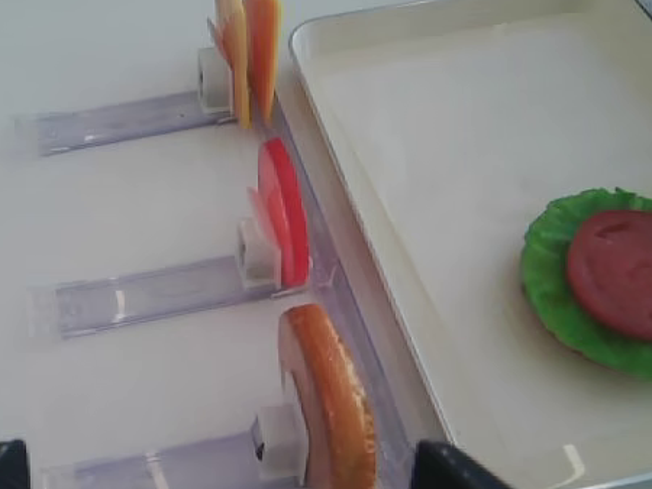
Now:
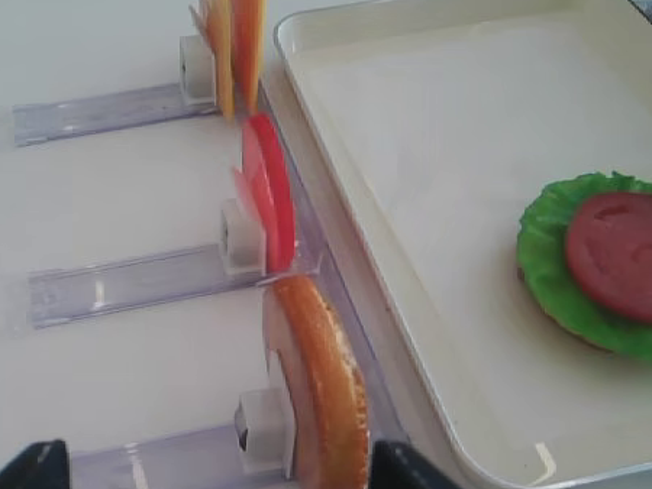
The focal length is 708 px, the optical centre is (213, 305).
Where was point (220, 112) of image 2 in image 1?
[237, 120]
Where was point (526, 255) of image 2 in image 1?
[529, 271]
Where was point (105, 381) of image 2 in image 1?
[128, 390]
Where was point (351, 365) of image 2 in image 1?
[360, 395]
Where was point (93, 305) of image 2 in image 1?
[115, 317]
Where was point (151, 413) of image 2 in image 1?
[172, 421]
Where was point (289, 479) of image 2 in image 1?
[302, 486]
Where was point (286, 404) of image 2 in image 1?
[299, 423]
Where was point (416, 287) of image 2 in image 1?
[423, 299]
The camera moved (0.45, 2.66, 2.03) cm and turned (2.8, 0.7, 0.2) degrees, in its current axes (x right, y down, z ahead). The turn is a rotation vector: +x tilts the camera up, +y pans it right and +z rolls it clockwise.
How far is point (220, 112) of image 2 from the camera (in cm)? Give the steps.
Same point in image 1: (237, 120)
Lens distortion: small
Without the rotation = (237, 120) rotated by (-2.8, -0.7, -0.2) degrees = (228, 157)
Disparity in y = 157 − 112 = 45 px
Pixels from centre = 157 − 305 = -148 px
Depth = (focal length × move down − pixels from centre × move ahead) / disparity = (708 × 2.66 − (-148) × 2.03) / 45 = (1883.28 − (-300.44)) / 45 = 2183.72 / 45 = 48.5 cm
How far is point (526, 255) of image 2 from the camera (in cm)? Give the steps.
Same point in image 1: (529, 271)
Lens distortion: small
Without the rotation = (529, 271) rotated by (-2.8, -0.7, -0.2) degrees = (518, 305)
Disparity in y = 305 − 255 = 50 px
Pixels from centre = 305 − 305 = 0 px
Depth = (focal length × move down − pixels from centre × move ahead) / disparity = (708 × 2.66 − 0 × 2.03) / 50 = (1883.28 − 0) / 50 = 1883.28 / 50 = 37.7 cm
